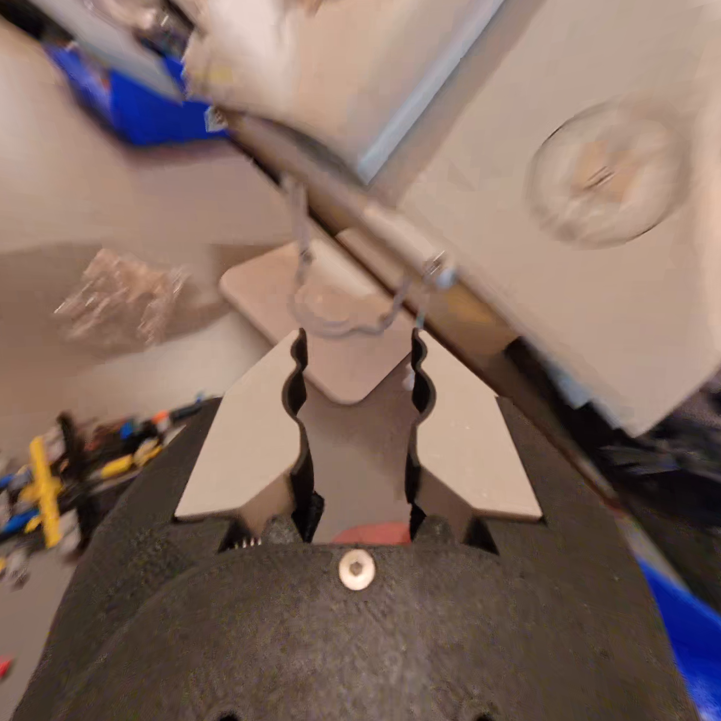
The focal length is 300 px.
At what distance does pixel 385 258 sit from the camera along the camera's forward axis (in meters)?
0.483

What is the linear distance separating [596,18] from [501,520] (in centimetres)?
29.6

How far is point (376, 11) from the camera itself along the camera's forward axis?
19.5 centimetres

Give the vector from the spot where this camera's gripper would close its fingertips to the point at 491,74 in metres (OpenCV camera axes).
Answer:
(0.086, -0.174, 0.047)

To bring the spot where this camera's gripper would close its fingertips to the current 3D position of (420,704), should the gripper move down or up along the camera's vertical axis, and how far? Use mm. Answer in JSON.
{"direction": "down", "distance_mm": 57}

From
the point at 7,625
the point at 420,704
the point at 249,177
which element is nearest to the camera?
the point at 420,704

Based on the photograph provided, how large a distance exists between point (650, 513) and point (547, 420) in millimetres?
138

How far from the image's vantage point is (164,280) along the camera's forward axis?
0.336 m

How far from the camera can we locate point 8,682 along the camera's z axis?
0.171 meters

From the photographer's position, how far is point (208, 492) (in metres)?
0.065

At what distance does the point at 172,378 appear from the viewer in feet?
0.939

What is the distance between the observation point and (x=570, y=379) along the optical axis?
20.2cm

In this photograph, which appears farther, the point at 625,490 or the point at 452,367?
the point at 625,490

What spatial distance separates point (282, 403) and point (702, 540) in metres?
0.472

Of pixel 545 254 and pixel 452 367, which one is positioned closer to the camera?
pixel 452 367

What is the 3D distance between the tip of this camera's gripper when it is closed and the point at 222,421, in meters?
0.086

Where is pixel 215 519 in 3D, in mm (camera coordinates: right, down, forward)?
(-29, 32, 60)

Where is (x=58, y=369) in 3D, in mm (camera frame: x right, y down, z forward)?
(-260, 8, 261)

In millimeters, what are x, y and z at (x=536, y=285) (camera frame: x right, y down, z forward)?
(116, -49, 199)

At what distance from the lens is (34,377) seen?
0.252m

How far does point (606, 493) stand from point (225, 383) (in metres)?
0.466

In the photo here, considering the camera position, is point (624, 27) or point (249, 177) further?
point (249, 177)

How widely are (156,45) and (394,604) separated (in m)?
0.399

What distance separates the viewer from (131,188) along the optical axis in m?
0.394

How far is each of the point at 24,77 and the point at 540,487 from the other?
78.5 centimetres

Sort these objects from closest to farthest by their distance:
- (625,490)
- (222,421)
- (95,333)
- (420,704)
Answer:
(420,704) < (222,421) < (95,333) < (625,490)

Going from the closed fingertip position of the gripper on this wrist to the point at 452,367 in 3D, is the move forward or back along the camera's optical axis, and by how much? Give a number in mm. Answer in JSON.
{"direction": "back", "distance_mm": 47}
